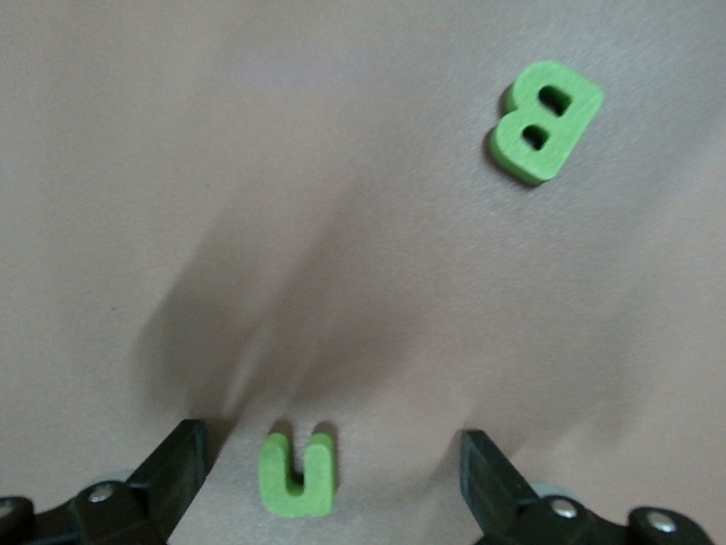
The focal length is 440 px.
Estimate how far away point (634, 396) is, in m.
0.137
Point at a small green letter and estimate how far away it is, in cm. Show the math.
Location: (553, 102)
Opposite edges: (509, 170), (572, 71)
Apparent size = √((572 − 509)² + (170 − 71)²) = 117 px
Actual size ≈ 3.2 cm
Depth = focal length × actual size / apparent size = 440 × 3.2 / 117 = 12.0 cm
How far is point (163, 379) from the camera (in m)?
0.143
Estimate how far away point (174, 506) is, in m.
0.125
